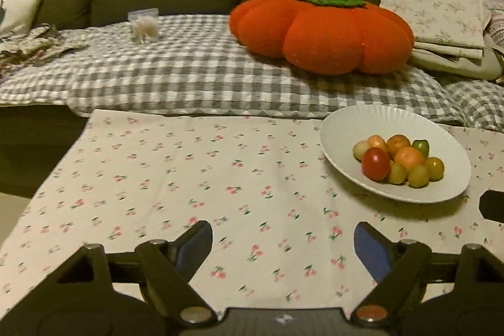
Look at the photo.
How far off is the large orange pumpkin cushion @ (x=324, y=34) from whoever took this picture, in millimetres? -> ~434 millimetres
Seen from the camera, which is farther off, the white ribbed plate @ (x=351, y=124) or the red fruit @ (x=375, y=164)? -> the white ribbed plate
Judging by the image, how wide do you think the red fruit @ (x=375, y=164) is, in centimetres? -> ~3.6 centimetres
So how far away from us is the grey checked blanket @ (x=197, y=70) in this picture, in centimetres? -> ~47.4 centimetres
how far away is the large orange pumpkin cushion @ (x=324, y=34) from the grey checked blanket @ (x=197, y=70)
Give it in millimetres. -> ~216 millimetres
